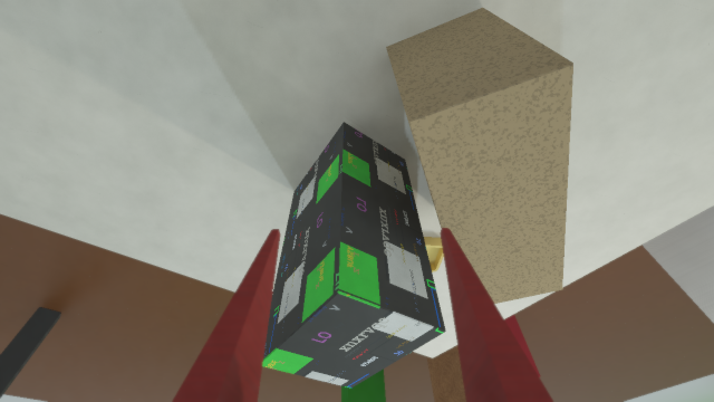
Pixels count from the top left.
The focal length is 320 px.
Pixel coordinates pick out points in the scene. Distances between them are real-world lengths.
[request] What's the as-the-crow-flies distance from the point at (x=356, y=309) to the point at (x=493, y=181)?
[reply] around 141 millimeters
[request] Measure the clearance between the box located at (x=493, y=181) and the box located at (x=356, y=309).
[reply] around 19 millimeters
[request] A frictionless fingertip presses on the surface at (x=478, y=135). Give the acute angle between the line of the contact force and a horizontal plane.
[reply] around 90 degrees
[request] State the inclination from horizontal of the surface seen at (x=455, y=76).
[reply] around 90 degrees
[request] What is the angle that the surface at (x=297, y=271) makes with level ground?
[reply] around 90 degrees
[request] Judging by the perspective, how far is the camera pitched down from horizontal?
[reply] around 50 degrees
